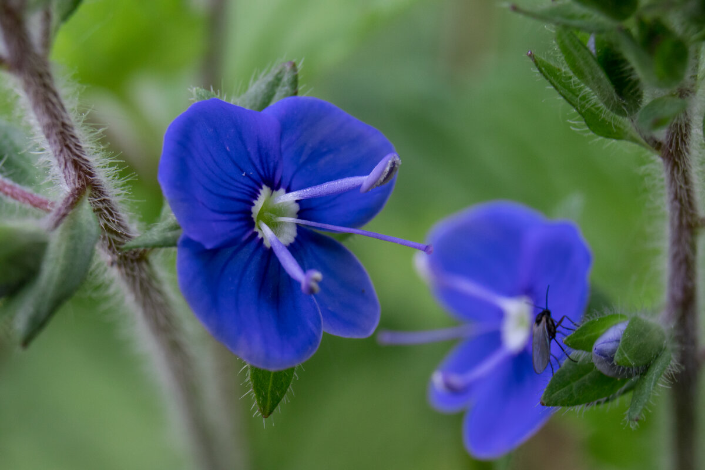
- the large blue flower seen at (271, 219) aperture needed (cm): 1.1
